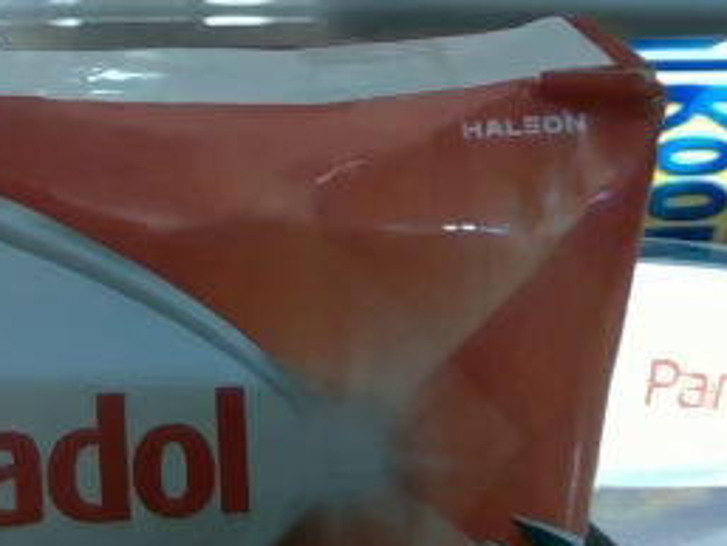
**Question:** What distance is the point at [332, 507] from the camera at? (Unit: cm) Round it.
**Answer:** 7 cm

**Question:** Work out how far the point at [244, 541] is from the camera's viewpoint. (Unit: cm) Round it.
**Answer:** 7 cm

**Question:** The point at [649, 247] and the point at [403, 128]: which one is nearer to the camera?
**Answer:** the point at [403, 128]

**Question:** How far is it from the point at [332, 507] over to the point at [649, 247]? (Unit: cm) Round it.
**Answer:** 15 cm

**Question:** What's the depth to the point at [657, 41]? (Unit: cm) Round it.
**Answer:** 21 cm

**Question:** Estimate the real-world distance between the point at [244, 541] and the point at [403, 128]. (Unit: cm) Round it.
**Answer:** 3 cm

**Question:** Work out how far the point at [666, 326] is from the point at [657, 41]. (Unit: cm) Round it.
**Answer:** 6 cm

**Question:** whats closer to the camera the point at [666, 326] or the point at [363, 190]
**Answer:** the point at [363, 190]

